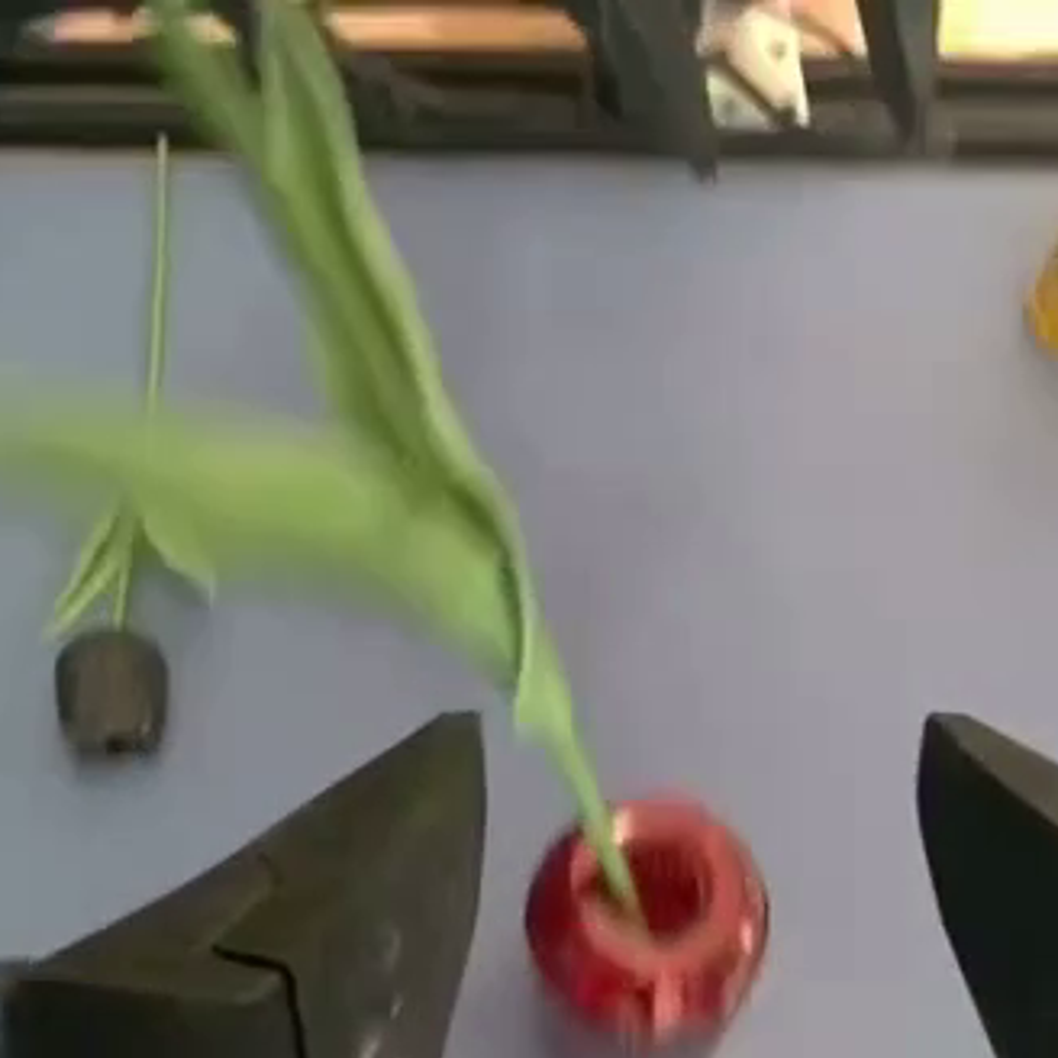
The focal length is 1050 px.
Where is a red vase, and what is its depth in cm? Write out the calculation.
Position in the image: (643, 985)
Opposite edges: (541, 973), (765, 924)
Apparent size = sqrt((765 - 541)**2 + (973 - 924)**2) = 229 px
Physical size ~ 4.6 cm
Depth = focal length * physical size / apparent size = 1050 * 4.6 / 229 = 21.1 cm
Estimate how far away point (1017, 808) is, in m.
0.084
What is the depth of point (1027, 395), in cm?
45.3
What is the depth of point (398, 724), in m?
0.359
